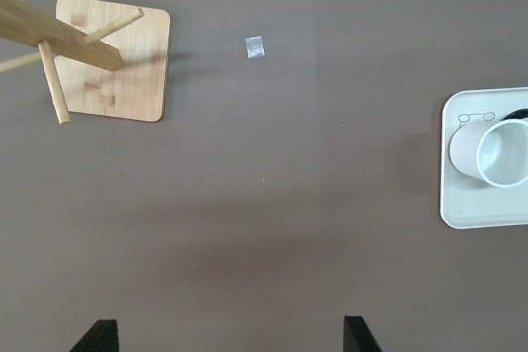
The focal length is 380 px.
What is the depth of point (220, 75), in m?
0.57
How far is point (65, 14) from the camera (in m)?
0.55
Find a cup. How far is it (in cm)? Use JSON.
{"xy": [501, 152], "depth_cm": 60.0}
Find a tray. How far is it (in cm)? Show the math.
Location: (473, 205)
Edges: (505, 89), (505, 225)
Apparent size = 225 - 89 = 136 px
True size: about 21.9 cm
Depth = focal length * true size / apparent size = 380 * 21.9 / 136 = 61.2 cm
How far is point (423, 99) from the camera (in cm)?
58.6
